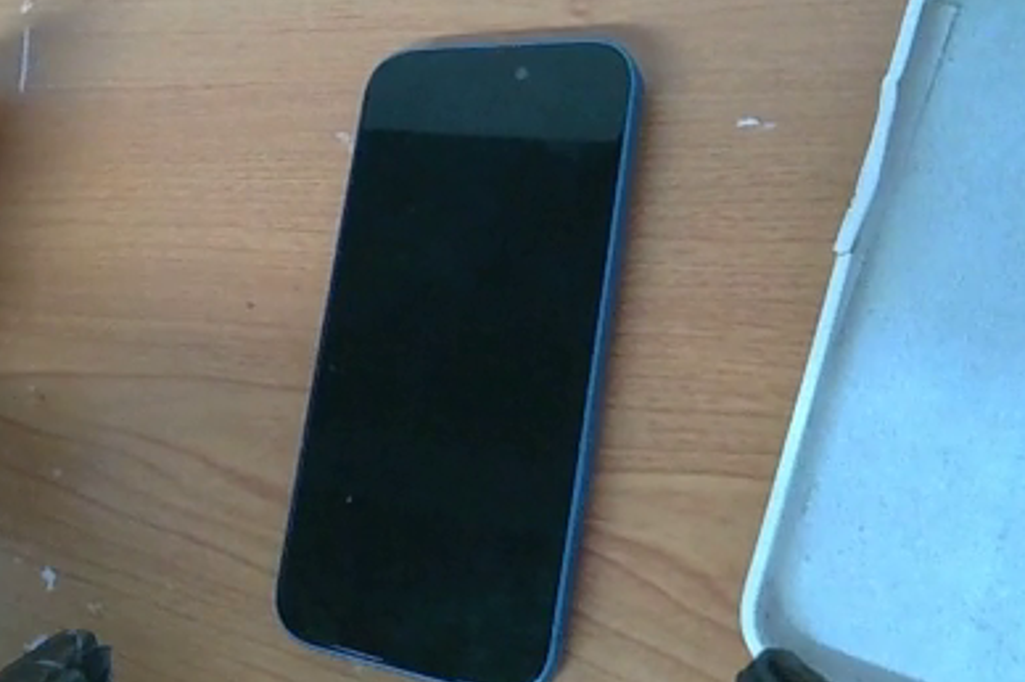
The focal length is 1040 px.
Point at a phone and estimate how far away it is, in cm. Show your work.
Position in the image: (434, 519)
Edge pixels: (408, 673), (516, 42)
Apparent size = √((516 - 408)² + (673 - 42)²) = 640 px
Actual size ≈ 14.7 cm
Distance from the camera = focal length × actual size / apparent size = 1040 × 14.7 / 640 = 23.9 cm
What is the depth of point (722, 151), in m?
0.228
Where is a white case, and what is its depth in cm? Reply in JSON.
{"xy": [1010, 524], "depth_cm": 18.6}
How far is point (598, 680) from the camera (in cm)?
21.5
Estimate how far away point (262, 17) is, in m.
0.295
